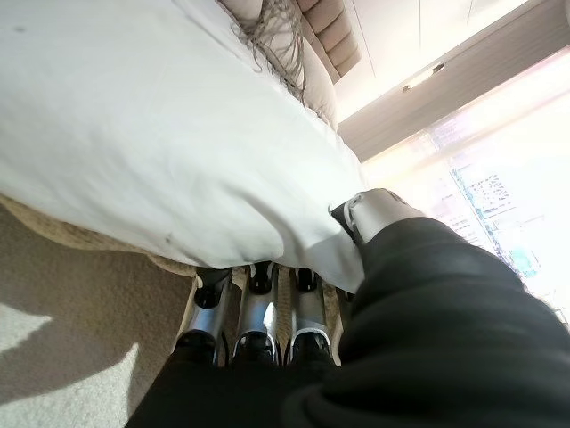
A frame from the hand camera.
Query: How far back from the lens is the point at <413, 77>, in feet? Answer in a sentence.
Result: Seen from the camera, the point at <413, 77> lies at a depth of 8.2ft.
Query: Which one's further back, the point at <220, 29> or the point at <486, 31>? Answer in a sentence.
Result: Between the point at <220, 29> and the point at <486, 31>, the object deeper in the scene is the point at <486, 31>.
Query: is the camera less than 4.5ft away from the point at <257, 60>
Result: yes
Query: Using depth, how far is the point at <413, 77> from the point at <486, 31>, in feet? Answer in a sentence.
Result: The straight-line distance between the point at <413, 77> and the point at <486, 31> is 1.9ft.
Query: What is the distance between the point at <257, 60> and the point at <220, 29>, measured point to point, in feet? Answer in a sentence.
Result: The point at <257, 60> and the point at <220, 29> are 0.9ft apart.
